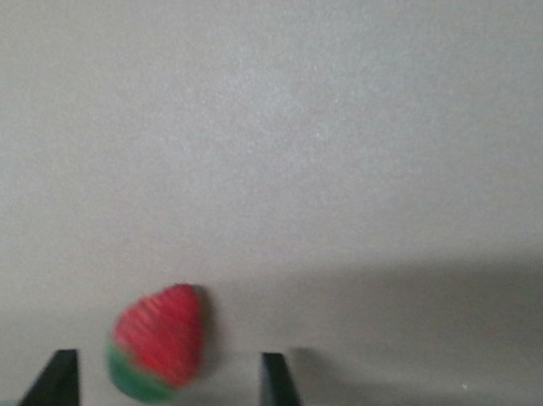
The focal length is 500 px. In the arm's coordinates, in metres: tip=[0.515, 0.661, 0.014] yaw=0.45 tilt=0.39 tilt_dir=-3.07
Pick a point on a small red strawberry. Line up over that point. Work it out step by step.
Small red strawberry: pixel (157, 337)
Going straight down, the gripper lands at: (182, 367)
Gap right in the image ≈ -0.008 m
Gap up in the image ≈ 0.011 m
Image right, in the arm's axes = (cos(yaw), sin(yaw)) = (cos(0.45), sin(0.45)) = (0.900, 0.435)
Image up, in the arm's axes = (-sin(yaw), cos(yaw)) = (-0.435, 0.900)
Move = gap right * image right + gap up * image up = -0.008 * (0.900, 0.435) + 0.011 * (-0.435, 0.900) = (-0.012, 0.006) m
New position = tip + move = (0.515, 0.661) + (-0.012, 0.006) = (0.503, 0.667) m
Length of the move = sqrt((-0.012)^2 + 0.006^2) = 0.013 m
Already lined up (within 0.02 m)? 0.013 < 0.02, so yes
